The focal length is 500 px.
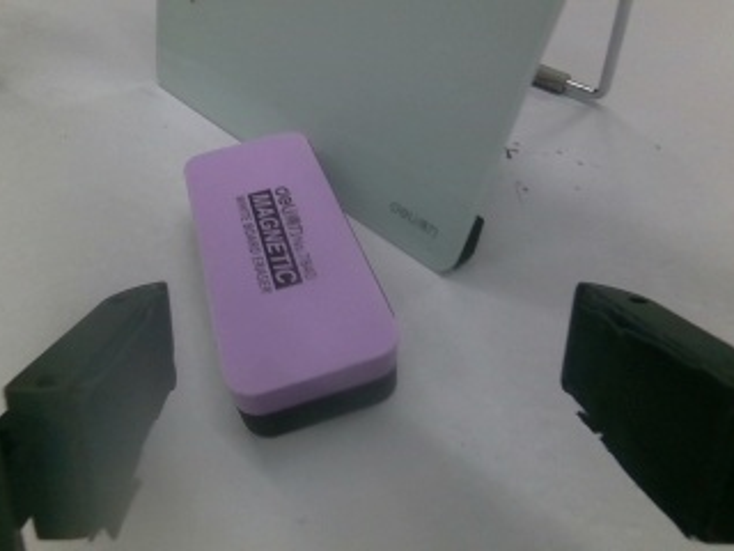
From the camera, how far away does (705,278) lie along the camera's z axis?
180mm

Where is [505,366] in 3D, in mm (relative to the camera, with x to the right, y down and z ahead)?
(43, 29, 161)

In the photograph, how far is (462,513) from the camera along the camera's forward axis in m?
0.134

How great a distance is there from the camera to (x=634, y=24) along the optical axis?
293 mm

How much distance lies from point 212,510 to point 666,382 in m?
0.115

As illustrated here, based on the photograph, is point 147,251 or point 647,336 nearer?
point 647,336

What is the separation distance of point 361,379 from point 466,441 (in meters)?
0.037

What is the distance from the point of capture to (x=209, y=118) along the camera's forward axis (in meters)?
0.253

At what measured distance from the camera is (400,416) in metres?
0.151

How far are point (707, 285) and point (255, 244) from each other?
0.501 ft

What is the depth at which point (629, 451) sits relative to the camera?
8.5 cm

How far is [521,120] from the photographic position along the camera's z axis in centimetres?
24.2

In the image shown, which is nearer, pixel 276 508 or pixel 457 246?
pixel 276 508

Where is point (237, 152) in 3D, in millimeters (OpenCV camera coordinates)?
(-51, -48, 191)

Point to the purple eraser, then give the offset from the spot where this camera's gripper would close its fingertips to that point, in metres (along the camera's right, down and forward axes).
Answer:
(290,276), offset (-0.022, -0.006, 0.038)

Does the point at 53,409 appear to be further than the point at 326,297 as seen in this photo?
No

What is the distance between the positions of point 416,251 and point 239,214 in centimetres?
6.6

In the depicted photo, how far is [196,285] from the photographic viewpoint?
185 mm
